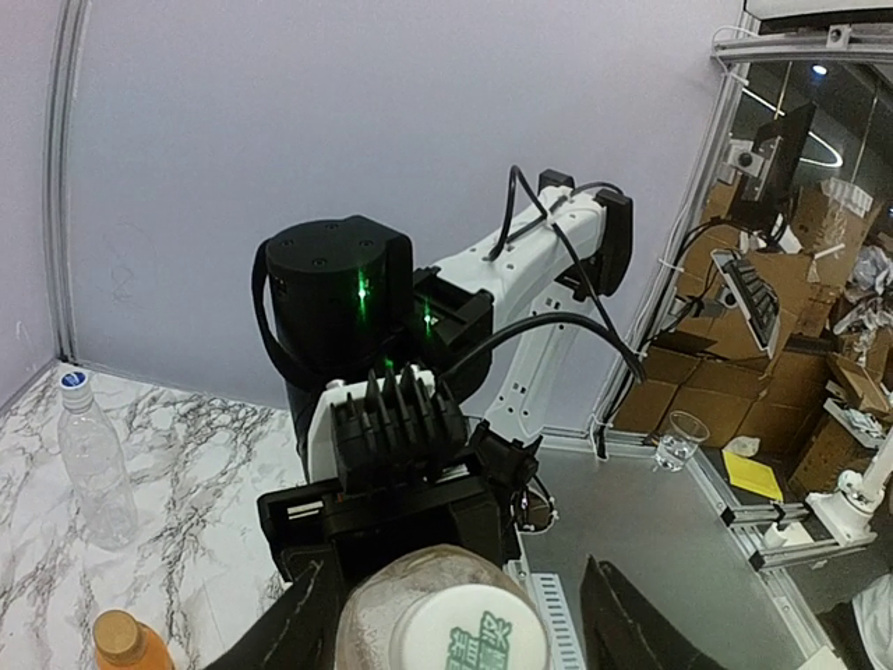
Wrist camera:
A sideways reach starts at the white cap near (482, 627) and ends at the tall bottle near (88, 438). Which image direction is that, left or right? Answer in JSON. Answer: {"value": "left"}
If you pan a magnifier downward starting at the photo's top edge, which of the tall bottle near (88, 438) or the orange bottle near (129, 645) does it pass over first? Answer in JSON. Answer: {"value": "the tall bottle"}
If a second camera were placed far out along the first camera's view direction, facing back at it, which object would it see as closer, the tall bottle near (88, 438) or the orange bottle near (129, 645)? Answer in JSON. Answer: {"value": "the tall bottle"}
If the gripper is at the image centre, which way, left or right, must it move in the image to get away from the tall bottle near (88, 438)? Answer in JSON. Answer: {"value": "right"}
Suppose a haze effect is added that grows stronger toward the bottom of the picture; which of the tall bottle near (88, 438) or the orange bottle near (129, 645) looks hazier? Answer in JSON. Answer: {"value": "the orange bottle"}
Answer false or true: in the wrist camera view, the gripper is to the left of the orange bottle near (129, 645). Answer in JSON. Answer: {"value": "false"}
